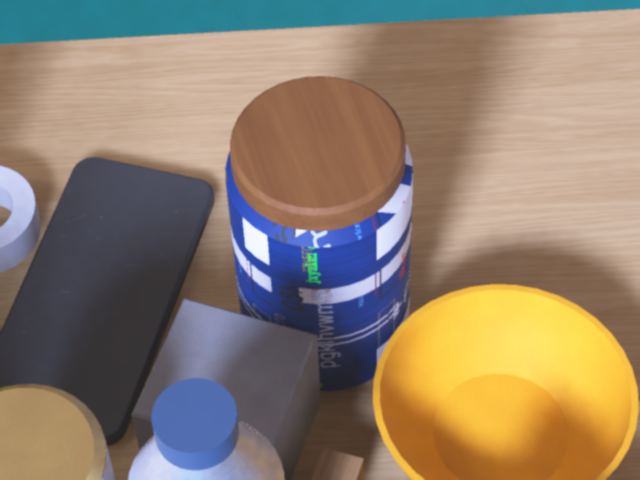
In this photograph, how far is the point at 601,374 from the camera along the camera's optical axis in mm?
810

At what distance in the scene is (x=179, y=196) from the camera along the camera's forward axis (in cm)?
89.0

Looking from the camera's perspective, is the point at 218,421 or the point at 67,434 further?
the point at 67,434

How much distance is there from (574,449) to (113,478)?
0.220m

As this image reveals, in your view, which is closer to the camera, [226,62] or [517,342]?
[517,342]

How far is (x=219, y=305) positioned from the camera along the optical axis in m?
0.863

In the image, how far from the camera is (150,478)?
65.4cm

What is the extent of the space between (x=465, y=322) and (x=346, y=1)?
1.370 metres

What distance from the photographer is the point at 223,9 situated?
215.6cm

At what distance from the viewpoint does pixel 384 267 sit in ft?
2.503

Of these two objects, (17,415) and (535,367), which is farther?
(535,367)

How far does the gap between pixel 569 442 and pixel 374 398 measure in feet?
0.308

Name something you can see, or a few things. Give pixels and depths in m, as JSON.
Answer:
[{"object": "bowl", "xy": [505, 389], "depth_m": 0.828}]

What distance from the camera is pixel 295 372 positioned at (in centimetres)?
76.9

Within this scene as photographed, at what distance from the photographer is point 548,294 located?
2.679 feet

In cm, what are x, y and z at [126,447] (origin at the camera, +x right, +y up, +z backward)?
(-8.8, -9.4, -82.0)

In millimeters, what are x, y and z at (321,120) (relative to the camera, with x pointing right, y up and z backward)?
(1, 49, -744)

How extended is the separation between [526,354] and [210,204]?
0.573ft
